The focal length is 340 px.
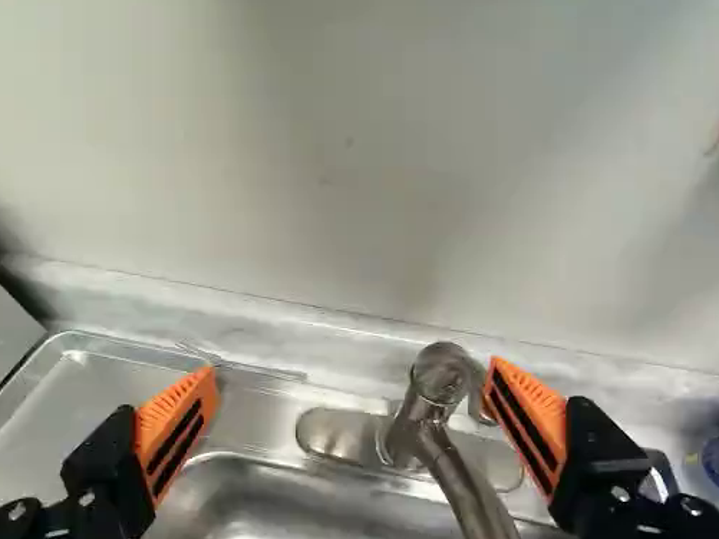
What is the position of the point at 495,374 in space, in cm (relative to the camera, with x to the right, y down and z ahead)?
(6.7, 5.3, 16.9)

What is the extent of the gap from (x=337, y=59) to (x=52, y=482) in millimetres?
491

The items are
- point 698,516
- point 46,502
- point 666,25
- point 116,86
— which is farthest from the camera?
point 46,502

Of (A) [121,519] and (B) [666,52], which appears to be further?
(B) [666,52]

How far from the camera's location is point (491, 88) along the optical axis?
23.0cm

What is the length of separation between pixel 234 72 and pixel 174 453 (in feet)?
0.791

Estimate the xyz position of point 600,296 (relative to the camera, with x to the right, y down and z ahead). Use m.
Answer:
(0.230, 0.026, 0.333)

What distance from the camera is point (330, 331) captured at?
0.401 meters

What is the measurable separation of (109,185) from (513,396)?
0.387m

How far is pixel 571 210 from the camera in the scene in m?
0.278

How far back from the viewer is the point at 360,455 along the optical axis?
37.1 centimetres

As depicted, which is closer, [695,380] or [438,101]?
[438,101]

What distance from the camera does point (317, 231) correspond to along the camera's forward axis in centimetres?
33.1

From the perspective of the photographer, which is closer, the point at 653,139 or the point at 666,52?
the point at 666,52

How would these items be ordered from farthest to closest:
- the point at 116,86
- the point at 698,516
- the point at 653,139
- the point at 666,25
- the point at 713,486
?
the point at 713,486, the point at 116,86, the point at 653,139, the point at 666,25, the point at 698,516

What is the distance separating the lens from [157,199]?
335 mm

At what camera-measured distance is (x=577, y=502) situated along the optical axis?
0.108 metres

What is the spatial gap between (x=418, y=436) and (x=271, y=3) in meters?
0.328

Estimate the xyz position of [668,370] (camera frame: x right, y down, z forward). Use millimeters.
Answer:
(344, 114, 380)

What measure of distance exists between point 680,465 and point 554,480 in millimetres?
448

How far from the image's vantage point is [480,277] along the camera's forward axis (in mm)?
339

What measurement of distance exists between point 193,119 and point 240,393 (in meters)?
0.313

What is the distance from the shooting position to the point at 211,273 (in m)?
0.396
